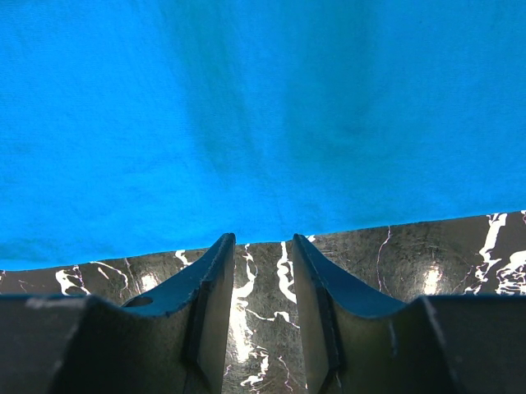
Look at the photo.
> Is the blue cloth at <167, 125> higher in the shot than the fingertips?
Yep.
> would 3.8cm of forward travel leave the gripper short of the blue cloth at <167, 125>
yep
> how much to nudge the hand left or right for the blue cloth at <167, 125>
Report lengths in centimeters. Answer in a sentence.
The lateral shift required before the jaws line up with the blue cloth at <167, 125> is 5.0cm left.
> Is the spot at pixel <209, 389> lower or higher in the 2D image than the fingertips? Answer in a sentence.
In the 2D image, the spot at pixel <209, 389> appears lower than the fingertips.
